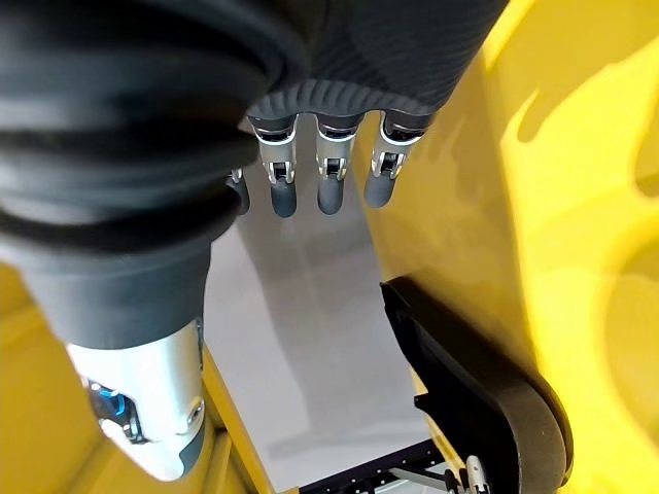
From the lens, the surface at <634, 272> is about 5.5 inches away.
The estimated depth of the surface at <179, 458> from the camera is 2.9 inches.
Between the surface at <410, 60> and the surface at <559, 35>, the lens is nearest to the surface at <410, 60>.
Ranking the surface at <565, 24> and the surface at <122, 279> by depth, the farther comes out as the surface at <565, 24>.
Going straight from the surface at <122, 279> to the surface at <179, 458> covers 1.9 inches.
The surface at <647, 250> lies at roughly 5.2 inches from the camera.
